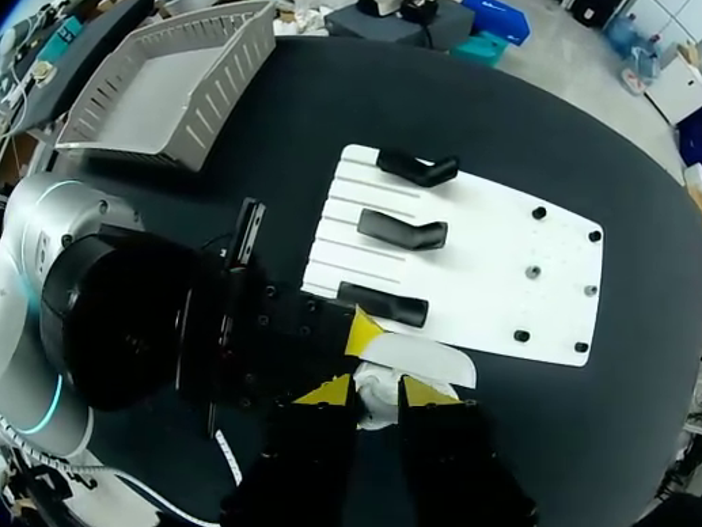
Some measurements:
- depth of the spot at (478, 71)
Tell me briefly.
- About 0.279 m.
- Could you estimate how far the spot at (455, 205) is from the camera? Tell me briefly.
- Looks like 0.244 m.
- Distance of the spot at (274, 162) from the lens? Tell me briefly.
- That's 0.274 m.
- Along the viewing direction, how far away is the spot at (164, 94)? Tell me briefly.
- The spot at (164, 94) sits about 0.314 m away.
